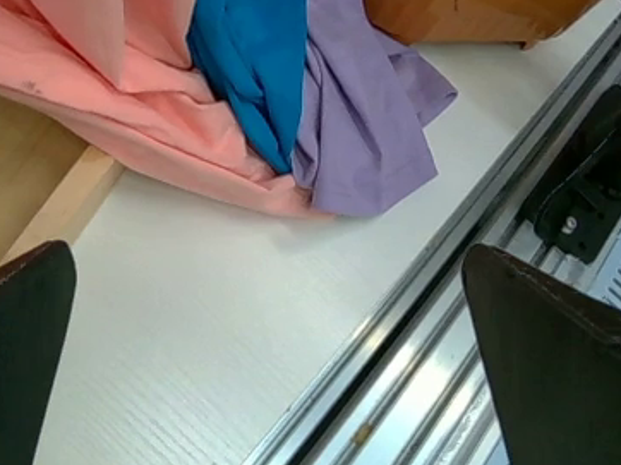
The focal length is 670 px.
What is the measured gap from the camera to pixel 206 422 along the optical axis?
1.309 ft

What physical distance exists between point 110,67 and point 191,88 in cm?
5.5

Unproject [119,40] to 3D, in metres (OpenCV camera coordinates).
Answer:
(-0.097, -0.097, 0.327)

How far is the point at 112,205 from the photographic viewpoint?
0.43 m

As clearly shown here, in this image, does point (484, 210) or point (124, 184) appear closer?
point (124, 184)

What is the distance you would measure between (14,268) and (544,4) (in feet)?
1.68

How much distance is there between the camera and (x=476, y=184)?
0.54 m

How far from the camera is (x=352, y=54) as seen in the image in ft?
1.51

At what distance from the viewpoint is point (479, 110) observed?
0.57 meters

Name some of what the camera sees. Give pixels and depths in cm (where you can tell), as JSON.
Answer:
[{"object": "pink hem", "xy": [191, 160], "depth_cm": 38.9}, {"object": "metal track", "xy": [464, 328]}]

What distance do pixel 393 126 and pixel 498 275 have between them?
14.24 inches

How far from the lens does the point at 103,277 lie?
1.343 ft

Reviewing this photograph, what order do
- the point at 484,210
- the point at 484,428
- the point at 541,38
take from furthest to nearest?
the point at 541,38, the point at 484,210, the point at 484,428

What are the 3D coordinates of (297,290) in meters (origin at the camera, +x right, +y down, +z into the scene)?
(-0.009, 0.038, 0.451)

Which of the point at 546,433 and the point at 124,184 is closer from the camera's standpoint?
the point at 546,433

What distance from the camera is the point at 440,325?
1.573ft

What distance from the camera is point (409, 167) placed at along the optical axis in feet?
1.64

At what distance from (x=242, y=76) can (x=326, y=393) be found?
205mm
